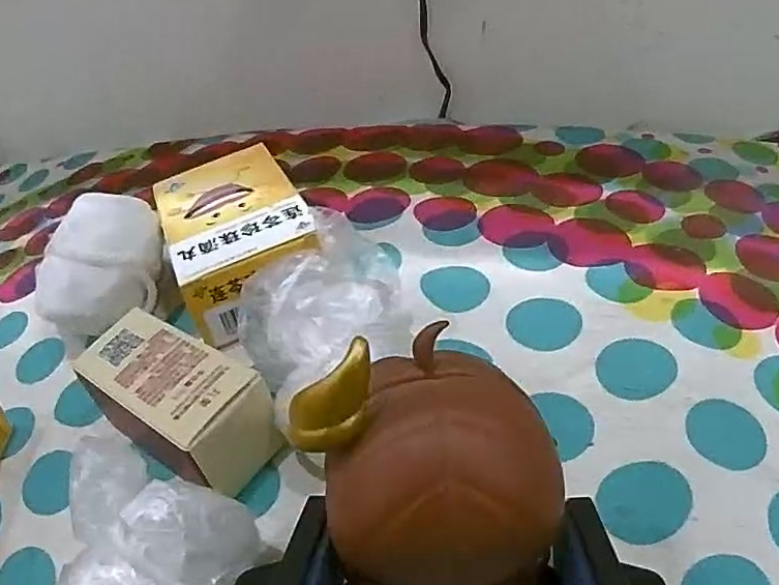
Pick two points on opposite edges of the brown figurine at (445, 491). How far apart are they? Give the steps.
True size ≈ 3.9 cm
Edges: (327, 516), (561, 468)
Size in pixels = √((561 − 327)² + (516 − 468)²) = 239 px
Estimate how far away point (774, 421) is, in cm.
16.6
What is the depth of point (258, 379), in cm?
15.7
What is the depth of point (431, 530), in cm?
9.5
